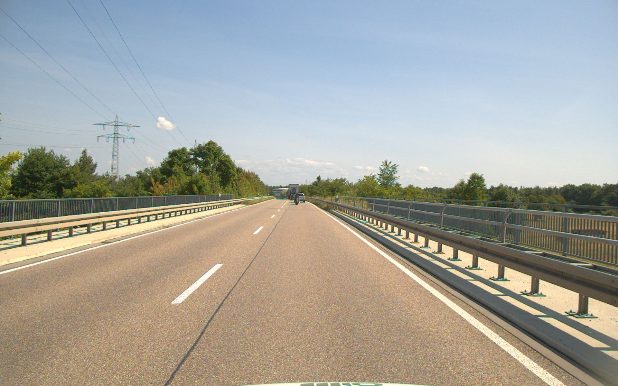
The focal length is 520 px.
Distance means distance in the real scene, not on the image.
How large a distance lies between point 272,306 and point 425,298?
7.44 ft

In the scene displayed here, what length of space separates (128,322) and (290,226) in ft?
53.0

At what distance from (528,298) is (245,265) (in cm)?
553

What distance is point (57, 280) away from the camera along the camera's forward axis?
8756 mm

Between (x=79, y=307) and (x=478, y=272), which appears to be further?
(x=478, y=272)

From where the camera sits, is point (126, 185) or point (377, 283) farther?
point (126, 185)

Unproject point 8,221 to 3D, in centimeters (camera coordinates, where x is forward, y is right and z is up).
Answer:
(1369, -806, -79)

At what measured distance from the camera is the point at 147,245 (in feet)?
47.4

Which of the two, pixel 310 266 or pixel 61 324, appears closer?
pixel 61 324

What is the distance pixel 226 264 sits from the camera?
35.4ft

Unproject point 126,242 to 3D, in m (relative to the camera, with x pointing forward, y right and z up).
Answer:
(15.28, -5.52, -1.46)

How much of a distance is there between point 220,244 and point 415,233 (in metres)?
5.79

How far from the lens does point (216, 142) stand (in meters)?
70.1

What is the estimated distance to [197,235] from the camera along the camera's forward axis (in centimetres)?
1755

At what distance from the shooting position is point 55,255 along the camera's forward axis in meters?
12.0

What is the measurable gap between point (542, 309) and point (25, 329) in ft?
20.1

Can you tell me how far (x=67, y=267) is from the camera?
10170 mm

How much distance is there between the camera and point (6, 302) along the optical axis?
23.3 feet

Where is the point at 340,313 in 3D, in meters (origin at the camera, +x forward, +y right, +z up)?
(6.59, 0.34, -1.50)

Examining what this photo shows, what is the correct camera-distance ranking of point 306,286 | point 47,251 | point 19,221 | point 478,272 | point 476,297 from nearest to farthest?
point 476,297
point 306,286
point 478,272
point 47,251
point 19,221

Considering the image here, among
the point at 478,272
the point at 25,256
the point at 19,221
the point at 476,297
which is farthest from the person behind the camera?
the point at 19,221

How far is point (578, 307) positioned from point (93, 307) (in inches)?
248

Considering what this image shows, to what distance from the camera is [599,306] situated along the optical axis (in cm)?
678
